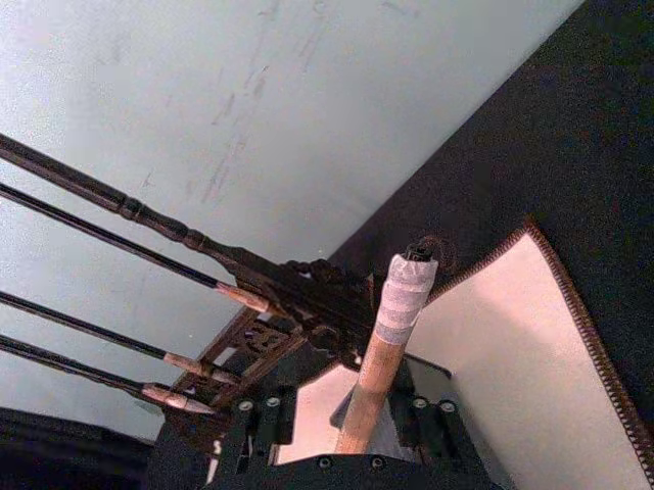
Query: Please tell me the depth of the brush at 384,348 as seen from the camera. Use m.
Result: 0.156 m.
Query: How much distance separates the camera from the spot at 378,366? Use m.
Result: 0.147 m.
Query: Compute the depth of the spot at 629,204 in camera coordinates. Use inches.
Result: 7.5 in.
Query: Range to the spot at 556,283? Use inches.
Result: 8.0 in.
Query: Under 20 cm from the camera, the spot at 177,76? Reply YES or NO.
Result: NO.
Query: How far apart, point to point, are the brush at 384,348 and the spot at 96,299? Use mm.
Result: 565 mm.
